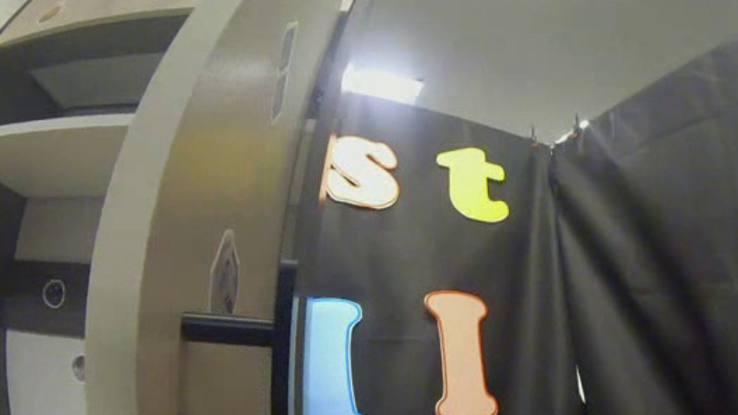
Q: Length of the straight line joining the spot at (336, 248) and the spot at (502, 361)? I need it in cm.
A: 46.2 cm.
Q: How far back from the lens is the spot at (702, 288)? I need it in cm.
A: 62.5 cm.
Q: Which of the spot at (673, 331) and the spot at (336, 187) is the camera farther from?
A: The spot at (336, 187).
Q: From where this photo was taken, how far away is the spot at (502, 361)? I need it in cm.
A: 89.2 cm.
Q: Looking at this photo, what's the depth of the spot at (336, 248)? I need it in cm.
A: 91.3 cm.
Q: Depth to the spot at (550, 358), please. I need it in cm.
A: 92.9 cm.
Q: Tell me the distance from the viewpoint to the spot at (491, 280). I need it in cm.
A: 99.4 cm.
